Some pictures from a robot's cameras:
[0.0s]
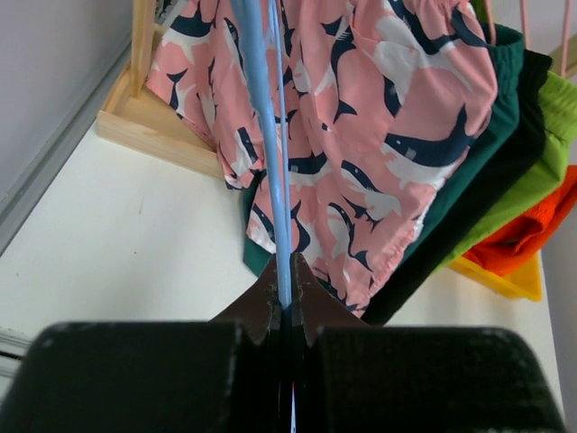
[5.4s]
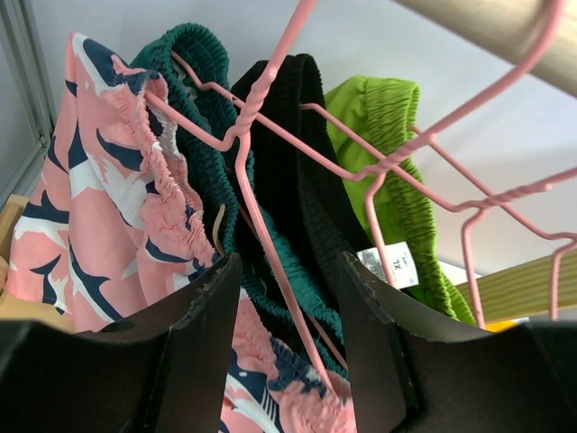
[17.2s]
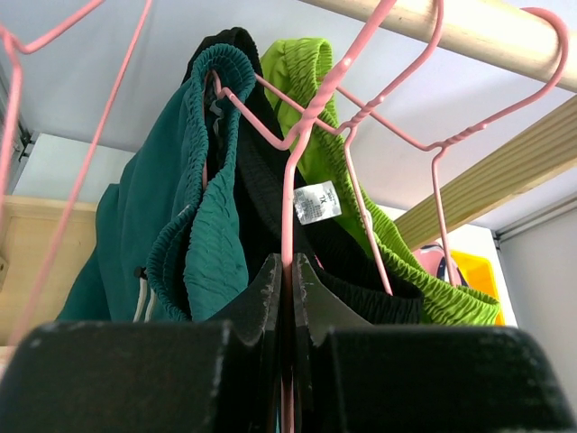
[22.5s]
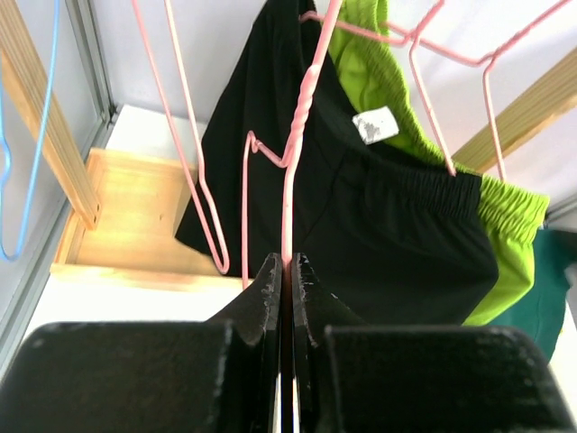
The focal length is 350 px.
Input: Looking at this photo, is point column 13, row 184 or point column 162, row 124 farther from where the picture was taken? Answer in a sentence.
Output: Point column 162, row 124 is further away.
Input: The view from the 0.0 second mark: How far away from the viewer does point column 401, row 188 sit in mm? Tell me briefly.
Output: Depth: 383 mm.
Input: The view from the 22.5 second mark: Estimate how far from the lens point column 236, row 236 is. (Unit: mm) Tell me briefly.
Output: Somewhere near 614 mm.
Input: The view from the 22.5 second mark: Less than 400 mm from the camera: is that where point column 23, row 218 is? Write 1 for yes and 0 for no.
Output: 0
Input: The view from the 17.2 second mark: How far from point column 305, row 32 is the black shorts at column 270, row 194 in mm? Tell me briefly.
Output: Best guess: 284 mm.
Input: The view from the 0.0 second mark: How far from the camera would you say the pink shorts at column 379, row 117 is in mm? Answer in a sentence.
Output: The camera is 386 mm from the pink shorts at column 379, row 117.
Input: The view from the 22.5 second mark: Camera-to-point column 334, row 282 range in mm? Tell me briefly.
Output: 473 mm, roughly.
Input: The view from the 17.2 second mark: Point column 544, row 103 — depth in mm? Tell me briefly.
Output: About 585 mm.
